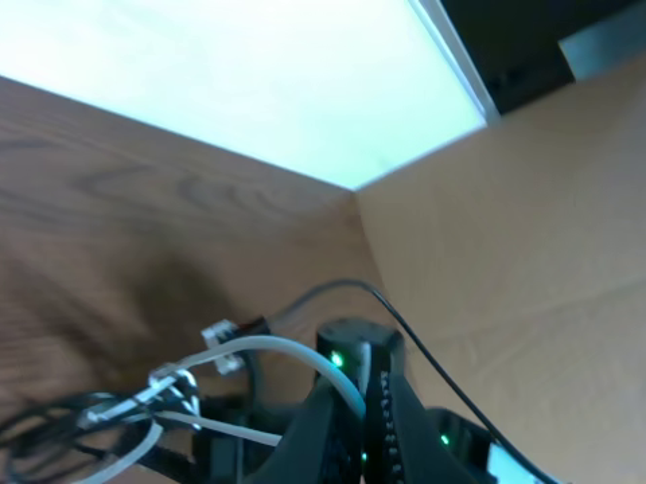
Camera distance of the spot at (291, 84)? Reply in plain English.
The depth of the spot at (291, 84) is 59.7 cm.
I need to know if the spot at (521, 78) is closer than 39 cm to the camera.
Nope.
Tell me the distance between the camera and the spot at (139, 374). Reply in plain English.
The depth of the spot at (139, 374) is 45.4 cm.
